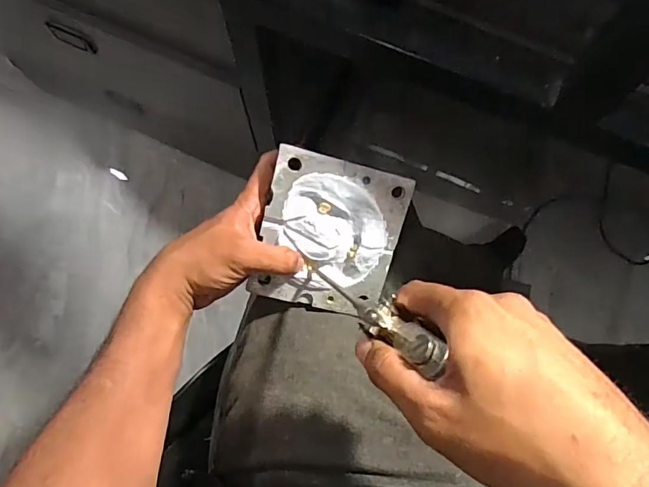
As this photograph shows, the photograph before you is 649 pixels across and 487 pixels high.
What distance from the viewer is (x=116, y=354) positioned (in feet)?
1.067

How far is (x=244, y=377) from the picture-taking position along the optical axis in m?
0.390

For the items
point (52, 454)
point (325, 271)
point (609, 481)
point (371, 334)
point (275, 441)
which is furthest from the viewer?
point (325, 271)

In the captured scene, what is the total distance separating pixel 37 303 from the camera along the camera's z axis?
0.939 metres

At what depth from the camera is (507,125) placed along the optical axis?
3.431ft

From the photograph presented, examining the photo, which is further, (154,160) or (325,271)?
(154,160)

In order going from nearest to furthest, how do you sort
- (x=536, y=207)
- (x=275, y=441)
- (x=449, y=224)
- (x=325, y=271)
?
(x=275, y=441) < (x=325, y=271) < (x=449, y=224) < (x=536, y=207)

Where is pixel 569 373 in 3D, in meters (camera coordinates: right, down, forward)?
(0.101, 0.053, 0.191)

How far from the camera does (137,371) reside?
0.326 metres

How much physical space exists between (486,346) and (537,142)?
97.8 cm

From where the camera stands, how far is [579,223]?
1022 millimetres

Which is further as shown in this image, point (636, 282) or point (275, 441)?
point (636, 282)

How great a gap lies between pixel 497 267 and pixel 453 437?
0.695m

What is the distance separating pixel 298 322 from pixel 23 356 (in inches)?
31.00

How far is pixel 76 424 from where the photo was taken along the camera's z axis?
0.982ft

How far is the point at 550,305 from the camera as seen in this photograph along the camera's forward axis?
0.970 metres

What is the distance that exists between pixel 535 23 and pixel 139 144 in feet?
2.897

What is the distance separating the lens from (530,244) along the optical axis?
40.98 inches

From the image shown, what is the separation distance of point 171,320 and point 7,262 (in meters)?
0.800

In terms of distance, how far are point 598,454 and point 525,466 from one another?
0.086ft

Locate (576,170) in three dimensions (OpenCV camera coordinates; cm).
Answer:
(55.6, -16.2, 102.6)

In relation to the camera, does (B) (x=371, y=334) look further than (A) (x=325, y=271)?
No

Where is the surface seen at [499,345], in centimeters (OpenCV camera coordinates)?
(7.4, 4.3, 19.6)
